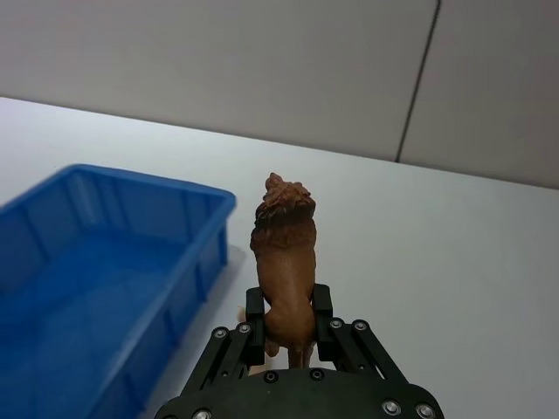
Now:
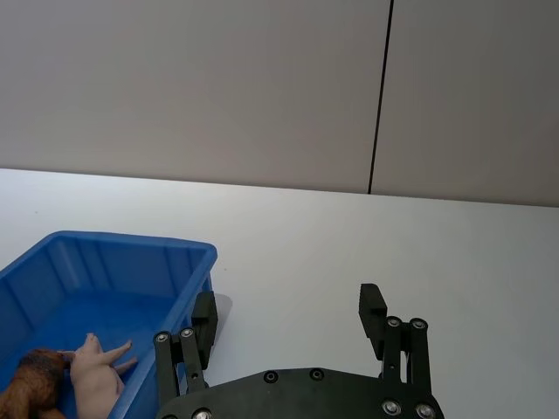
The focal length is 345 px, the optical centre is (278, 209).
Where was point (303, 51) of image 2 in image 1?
out of view
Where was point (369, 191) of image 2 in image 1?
[397, 159]
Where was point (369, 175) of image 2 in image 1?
[400, 141]
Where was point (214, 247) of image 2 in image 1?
[233, 195]
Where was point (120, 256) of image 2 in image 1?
[137, 196]
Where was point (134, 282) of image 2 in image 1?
[149, 224]
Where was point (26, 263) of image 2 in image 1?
[43, 192]
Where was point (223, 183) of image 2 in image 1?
[245, 137]
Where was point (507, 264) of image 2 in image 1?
[536, 249]
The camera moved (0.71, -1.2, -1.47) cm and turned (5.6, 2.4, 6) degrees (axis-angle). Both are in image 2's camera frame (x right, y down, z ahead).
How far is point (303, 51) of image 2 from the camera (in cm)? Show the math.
In image 1: out of view, so can't triangulate
Depth by eye ≈ 47.1 cm
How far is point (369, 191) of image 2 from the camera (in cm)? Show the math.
In image 1: (397, 159)
Lens distortion: small
With the camera's turn undone = (397, 159) rotated by (-5.6, -2.4, -6) degrees = (376, 182)
Disparity in y = 182 - 191 = -9 px, too small to triangulate
Depth by eye ≈ 56.2 cm
